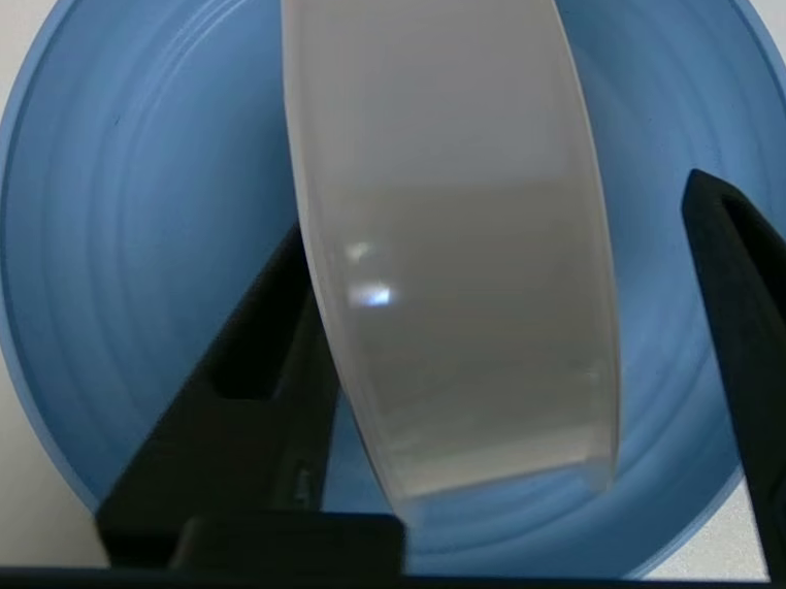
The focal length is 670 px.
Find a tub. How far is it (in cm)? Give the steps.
Location: (448, 198)
Edge pixels: (305, 244), (601, 185)
Size in pixels = √((601 - 305)² + (244 - 185)²) = 302 px
Actual size ≈ 4.1 cm
Depth = focal length · actual size / size in pixels = 670 · 4.1 / 302 = 9.1 cm
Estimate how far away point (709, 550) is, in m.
0.197
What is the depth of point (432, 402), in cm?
9.6
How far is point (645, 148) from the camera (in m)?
0.192
